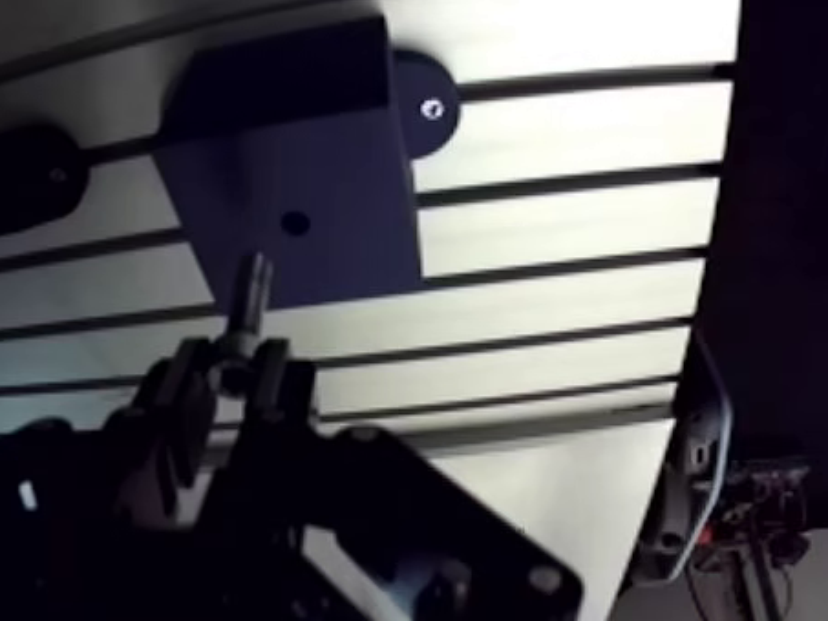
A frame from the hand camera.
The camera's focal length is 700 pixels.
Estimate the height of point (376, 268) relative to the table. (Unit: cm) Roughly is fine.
7 cm

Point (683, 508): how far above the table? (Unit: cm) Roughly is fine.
2 cm

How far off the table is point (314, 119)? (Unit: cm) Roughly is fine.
7 cm

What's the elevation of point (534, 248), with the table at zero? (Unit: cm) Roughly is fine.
0 cm

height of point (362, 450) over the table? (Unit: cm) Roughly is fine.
18 cm

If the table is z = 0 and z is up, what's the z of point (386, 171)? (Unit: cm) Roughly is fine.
7 cm

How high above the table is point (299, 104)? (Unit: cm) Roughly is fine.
6 cm

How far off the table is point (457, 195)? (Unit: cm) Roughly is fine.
0 cm

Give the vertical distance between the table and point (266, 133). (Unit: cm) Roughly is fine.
7 cm

